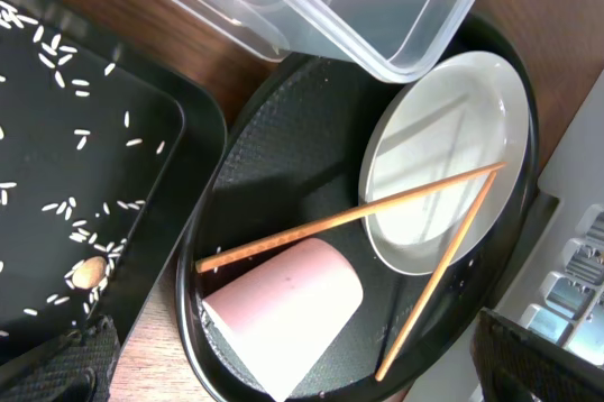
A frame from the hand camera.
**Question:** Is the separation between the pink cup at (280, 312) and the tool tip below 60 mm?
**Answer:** No.

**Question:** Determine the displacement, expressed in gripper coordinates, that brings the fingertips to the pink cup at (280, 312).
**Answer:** Left 9 mm; down 72 mm; forward 86 mm.

